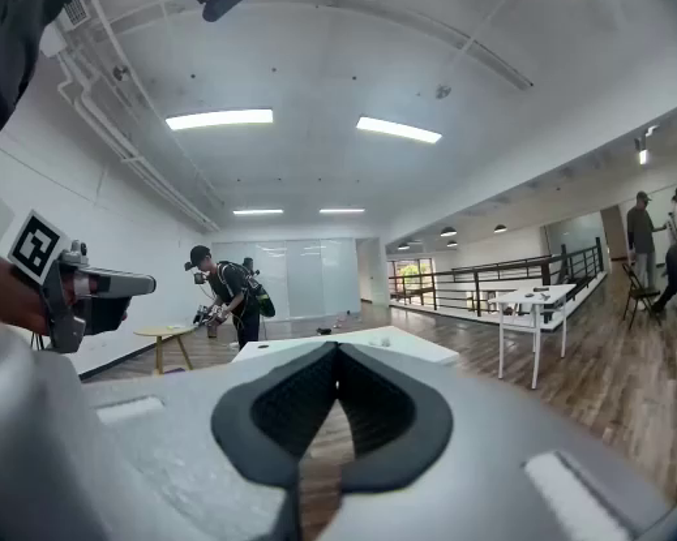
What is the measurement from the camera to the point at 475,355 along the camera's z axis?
6.404 feet

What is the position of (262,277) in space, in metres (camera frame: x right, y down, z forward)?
(-2.060, 0.197, 5.227)

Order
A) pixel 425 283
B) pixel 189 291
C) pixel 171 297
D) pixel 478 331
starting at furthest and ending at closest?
pixel 425 283 → pixel 189 291 → pixel 171 297 → pixel 478 331

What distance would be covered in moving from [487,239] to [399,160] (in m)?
3.52

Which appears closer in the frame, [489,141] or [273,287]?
[489,141]

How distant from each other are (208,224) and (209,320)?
147.10 inches

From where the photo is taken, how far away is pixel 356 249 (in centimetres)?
643.7

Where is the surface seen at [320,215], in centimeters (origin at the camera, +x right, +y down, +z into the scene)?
(-54.2, -162.1, 571.0)

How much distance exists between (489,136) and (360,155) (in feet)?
8.09

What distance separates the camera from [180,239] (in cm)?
360.7

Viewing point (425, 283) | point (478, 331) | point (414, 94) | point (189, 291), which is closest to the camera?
point (414, 94)

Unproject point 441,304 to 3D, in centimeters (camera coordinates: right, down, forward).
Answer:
(246.6, 84.4, 446.6)

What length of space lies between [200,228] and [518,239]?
842.3 centimetres

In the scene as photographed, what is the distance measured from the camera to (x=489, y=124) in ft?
7.36

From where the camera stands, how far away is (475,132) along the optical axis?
2.55m

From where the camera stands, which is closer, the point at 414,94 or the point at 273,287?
the point at 414,94

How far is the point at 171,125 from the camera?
1.36m

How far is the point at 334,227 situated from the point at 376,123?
4024 mm

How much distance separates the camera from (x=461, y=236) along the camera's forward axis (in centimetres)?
513.5

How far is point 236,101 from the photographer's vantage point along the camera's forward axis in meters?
2.01

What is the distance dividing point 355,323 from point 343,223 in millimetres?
3022

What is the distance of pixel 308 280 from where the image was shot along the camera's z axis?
5.49m

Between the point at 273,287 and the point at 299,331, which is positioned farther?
the point at 273,287
